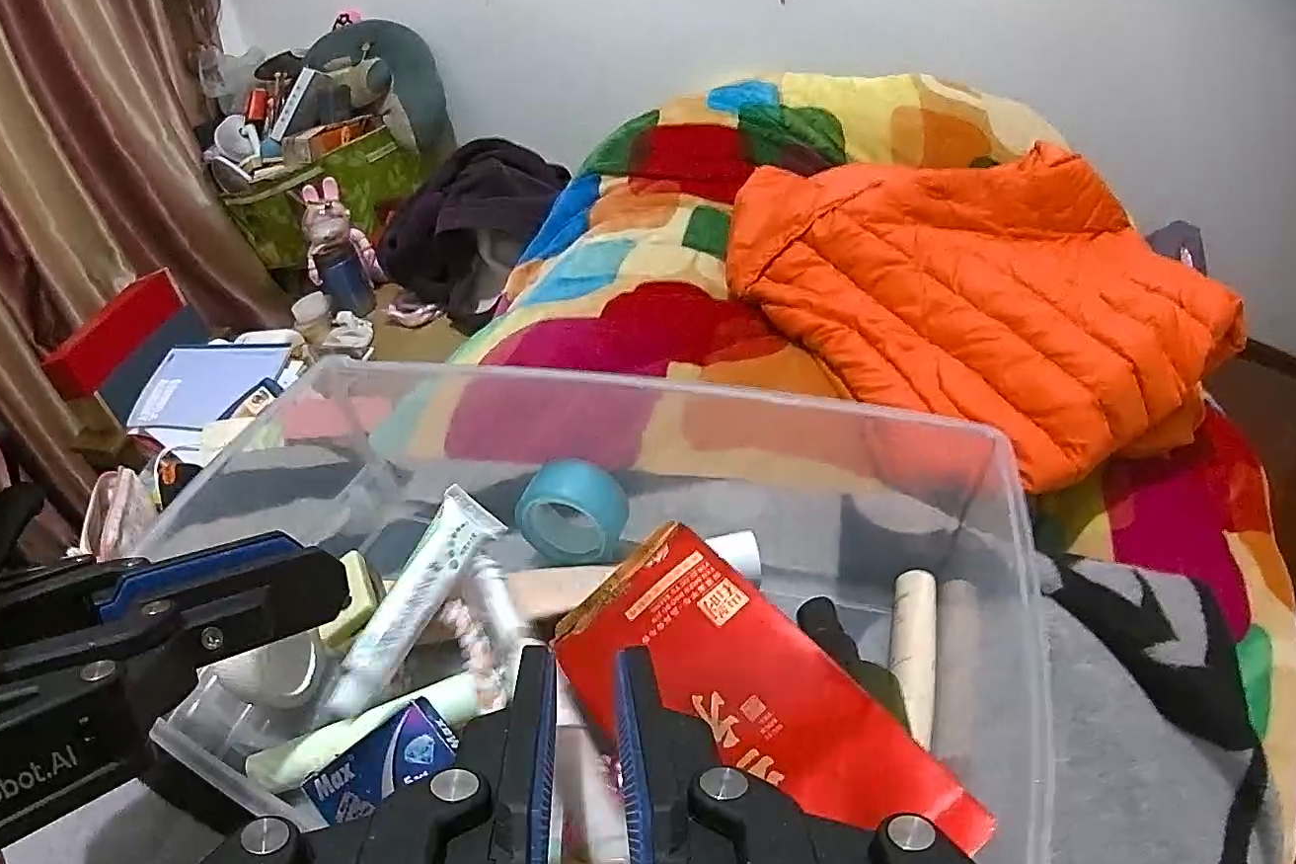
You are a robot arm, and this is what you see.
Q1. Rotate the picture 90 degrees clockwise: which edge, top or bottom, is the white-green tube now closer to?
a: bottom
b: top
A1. b: top

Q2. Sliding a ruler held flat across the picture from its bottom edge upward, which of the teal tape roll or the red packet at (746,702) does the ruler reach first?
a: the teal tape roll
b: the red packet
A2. b: the red packet

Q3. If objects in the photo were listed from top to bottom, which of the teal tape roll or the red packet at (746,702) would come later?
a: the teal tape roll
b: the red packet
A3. b: the red packet

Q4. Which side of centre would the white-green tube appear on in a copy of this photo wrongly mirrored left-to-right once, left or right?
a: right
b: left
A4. a: right

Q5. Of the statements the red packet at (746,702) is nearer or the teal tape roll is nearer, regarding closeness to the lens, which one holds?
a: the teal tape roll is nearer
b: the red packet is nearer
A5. b: the red packet is nearer

